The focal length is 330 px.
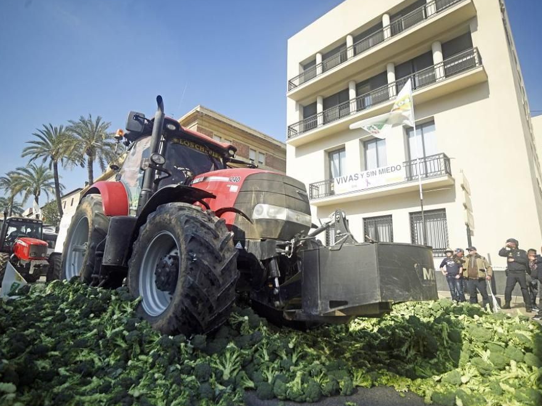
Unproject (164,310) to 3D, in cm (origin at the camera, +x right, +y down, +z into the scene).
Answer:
(-99, 101, 308)

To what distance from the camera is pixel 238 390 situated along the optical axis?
2.41 m

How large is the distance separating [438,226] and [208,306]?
13.1 metres

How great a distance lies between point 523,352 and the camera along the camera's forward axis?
11.0 feet

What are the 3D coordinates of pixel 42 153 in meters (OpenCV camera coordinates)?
(-20.42, -4.47, 29.22)

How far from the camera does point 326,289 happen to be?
279 centimetres

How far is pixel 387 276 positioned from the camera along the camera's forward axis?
2601 millimetres

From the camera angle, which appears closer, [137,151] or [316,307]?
[316,307]

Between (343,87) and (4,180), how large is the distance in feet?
115

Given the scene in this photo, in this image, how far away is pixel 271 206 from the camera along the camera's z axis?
3759 millimetres

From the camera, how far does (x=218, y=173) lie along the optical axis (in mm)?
4361

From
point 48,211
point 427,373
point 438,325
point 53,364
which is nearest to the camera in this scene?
point 53,364

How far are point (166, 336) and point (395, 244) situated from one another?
6.72 feet

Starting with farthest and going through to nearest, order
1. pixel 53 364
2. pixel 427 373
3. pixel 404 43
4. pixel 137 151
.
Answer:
pixel 404 43 > pixel 137 151 > pixel 427 373 > pixel 53 364

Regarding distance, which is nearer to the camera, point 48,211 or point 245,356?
point 245,356

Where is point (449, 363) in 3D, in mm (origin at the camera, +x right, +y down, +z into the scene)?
(1762, 1589, 3338)

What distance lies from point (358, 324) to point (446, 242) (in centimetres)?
1052

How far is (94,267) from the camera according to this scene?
4.58 meters

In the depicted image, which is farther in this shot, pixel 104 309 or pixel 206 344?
pixel 104 309

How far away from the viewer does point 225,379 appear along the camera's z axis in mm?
2607

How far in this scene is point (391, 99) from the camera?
15609 mm

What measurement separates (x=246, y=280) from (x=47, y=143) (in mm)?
33030

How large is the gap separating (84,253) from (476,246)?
1301cm
